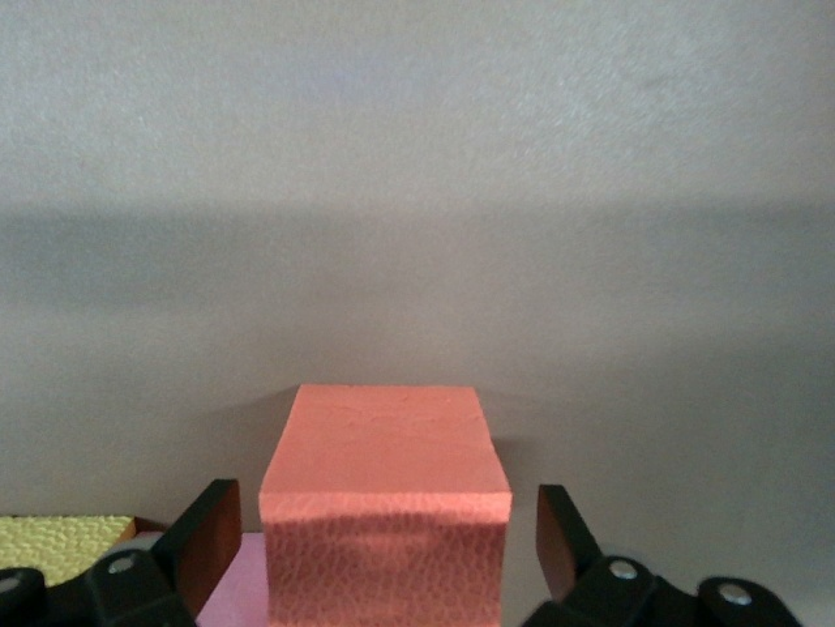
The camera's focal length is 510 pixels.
What is the vertical displacement of the orange-pink block located at (384, 499) from the gripper axis in the end effector's frame (centimetres)? Answer in a sentence. Answer: The up/down offset of the orange-pink block located at (384, 499) from the tool axis, in the gripper's frame, is 2.6 cm up.
